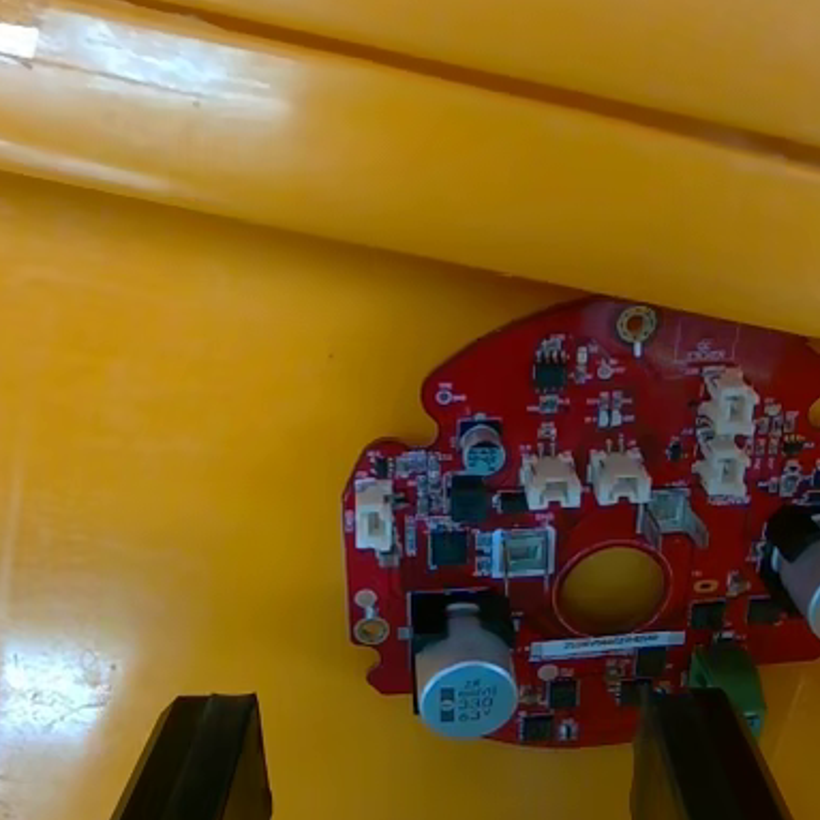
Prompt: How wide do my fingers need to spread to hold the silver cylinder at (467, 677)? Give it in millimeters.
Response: 15 millimeters

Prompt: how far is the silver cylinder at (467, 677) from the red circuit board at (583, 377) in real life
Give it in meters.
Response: 0.050 meters

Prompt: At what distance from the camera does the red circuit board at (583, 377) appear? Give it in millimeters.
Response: 132 millimeters

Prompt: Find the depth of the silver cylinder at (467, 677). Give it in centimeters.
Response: 12.9 centimeters

